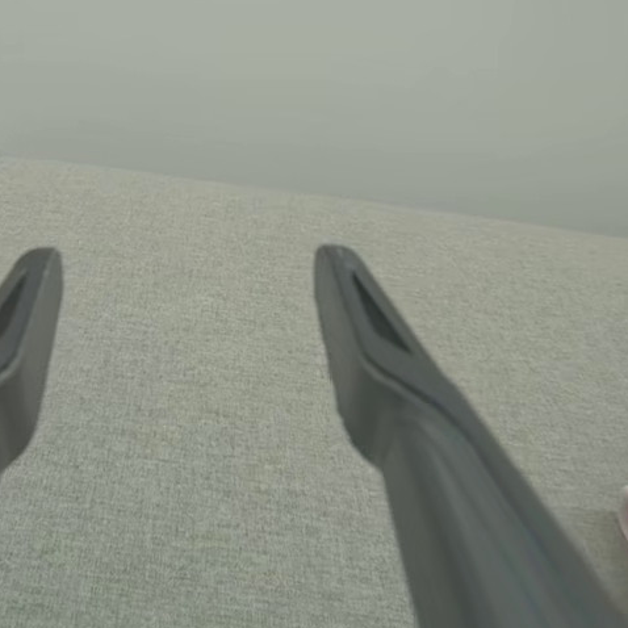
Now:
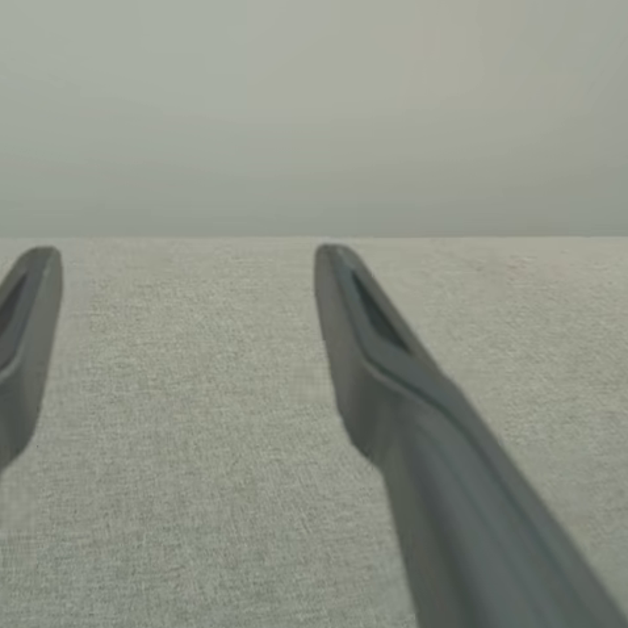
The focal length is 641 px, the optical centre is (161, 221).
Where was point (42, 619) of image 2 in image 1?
hidden
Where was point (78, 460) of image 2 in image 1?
hidden
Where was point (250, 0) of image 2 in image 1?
[502, 9]
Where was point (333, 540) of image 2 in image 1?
[568, 416]
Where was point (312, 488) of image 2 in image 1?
[550, 382]
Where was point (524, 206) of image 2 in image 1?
out of view
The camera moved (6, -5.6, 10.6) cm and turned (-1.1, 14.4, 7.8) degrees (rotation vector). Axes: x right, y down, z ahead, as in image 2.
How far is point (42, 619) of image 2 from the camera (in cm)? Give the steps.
Match in image 1: hidden, so can't triangulate
Estimated depth ≈ 20.8 cm
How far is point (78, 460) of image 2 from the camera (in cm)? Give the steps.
Match in image 1: hidden, so can't triangulate
Estimated depth ≈ 26.3 cm
